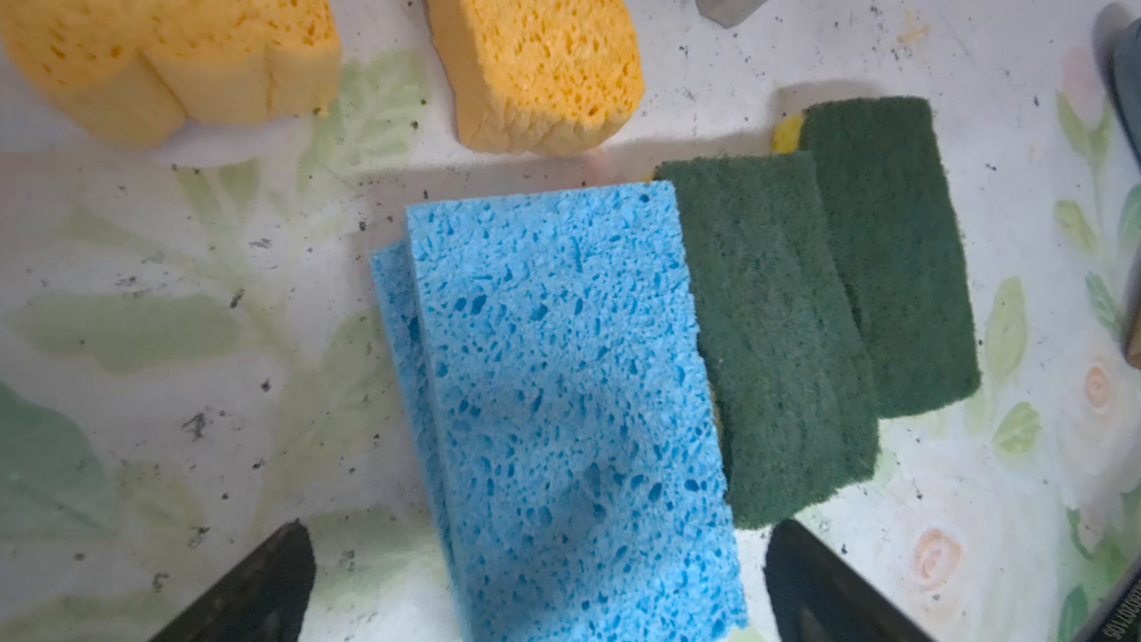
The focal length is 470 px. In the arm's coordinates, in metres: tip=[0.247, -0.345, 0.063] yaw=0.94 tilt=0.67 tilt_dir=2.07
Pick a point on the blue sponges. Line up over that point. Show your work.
Blue sponges: at (563, 424)
Going straight down, the gripper lands at: (513, 524)
Gap right in the image ≈ 0.013 m
Gap up in the image ≈ 0.021 m
Image right, in the arm's axes = (cos(yaw), sin(yaw)) = (cos(0.94), sin(0.94)) = (0.590, 0.808)
Image up, in the arm's axes = (-sin(yaw), cos(yaw)) = (-0.808, 0.590)
Move = gap right × image right + gap up × image up = 0.013 × (0.590, 0.808) + 0.021 × (-0.808, 0.590) = (-0.009, 0.023) m
Target = tip + move = (0.247, -0.345) + (-0.009, 0.023) = (0.238, -0.322) m
Length of the move = √((-0.009)² + 0.023²) = 0.025 m
Lined up before the move (within 0.02 m)? 0.025 ≥ 0.02, so no
